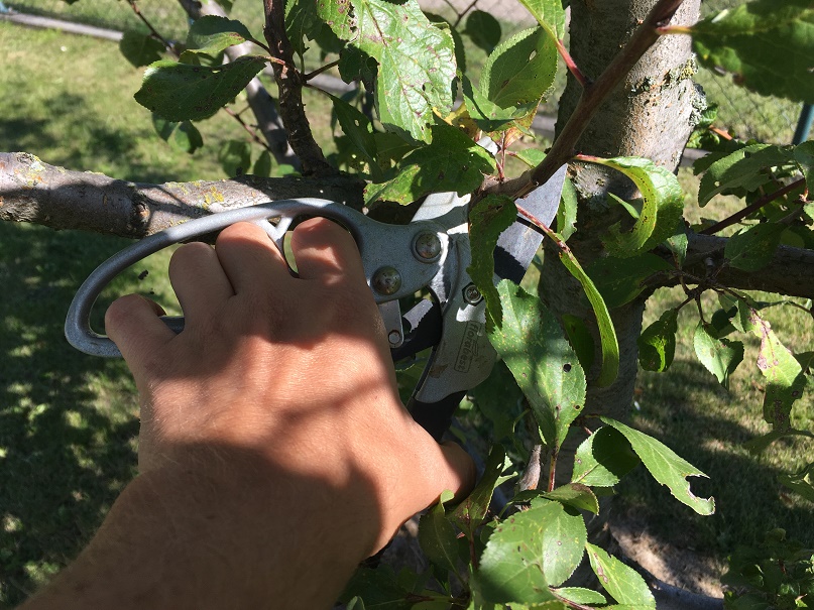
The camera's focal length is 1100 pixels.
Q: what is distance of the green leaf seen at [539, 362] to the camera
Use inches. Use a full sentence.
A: Relative to the camera, the green leaf seen at [539, 362] sits at a depth of 14.1 inches.
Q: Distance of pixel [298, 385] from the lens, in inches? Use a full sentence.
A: The distance between the lens and pixel [298, 385] is 14.2 inches.
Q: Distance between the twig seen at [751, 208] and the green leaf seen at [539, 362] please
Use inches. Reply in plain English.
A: Straight-line distance, the twig seen at [751, 208] to the green leaf seen at [539, 362]: 5.5 inches.
